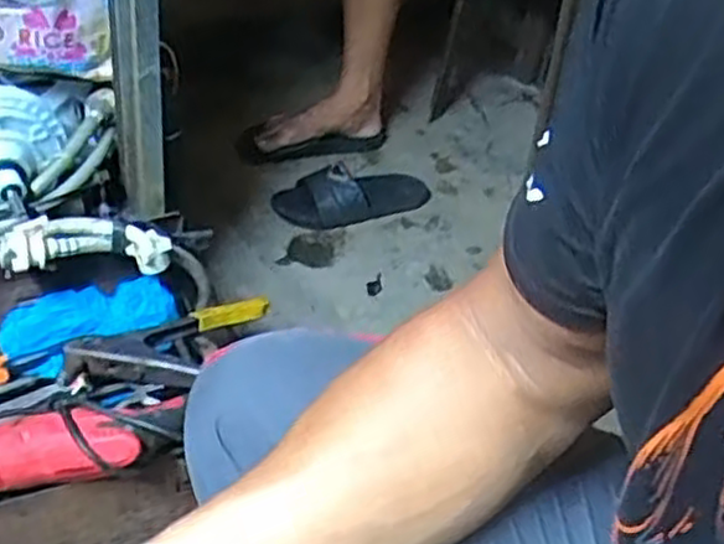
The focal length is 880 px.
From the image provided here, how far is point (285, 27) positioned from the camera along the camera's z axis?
1.916m

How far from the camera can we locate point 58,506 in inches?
30.91

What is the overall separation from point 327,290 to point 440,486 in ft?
2.702

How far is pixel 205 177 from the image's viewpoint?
1.586m

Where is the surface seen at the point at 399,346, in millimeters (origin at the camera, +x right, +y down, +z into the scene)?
(20, 39, 460)

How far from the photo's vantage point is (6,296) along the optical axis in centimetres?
89.3

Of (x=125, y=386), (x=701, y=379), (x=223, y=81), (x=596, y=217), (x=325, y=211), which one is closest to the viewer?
(x=701, y=379)

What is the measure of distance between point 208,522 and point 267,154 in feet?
3.611

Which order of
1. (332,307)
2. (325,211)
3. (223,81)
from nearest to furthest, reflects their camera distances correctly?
1. (332,307)
2. (325,211)
3. (223,81)

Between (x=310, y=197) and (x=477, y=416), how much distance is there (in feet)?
3.082

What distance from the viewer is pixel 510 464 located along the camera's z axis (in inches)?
17.26

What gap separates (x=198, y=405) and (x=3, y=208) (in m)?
0.452

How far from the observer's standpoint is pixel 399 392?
441mm

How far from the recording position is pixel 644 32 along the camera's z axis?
291mm

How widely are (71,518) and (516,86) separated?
1.291 m

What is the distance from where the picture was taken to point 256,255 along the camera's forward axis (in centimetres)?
126.2

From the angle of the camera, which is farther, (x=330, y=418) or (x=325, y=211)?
(x=325, y=211)

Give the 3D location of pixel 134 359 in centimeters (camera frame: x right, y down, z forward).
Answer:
(-21.8, 8.4, 82.8)

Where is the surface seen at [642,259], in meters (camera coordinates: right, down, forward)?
(0.096, -0.004, 0.304)

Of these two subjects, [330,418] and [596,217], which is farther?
[330,418]

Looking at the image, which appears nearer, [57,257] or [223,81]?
[57,257]

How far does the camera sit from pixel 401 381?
17.53 inches

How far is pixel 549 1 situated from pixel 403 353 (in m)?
1.359
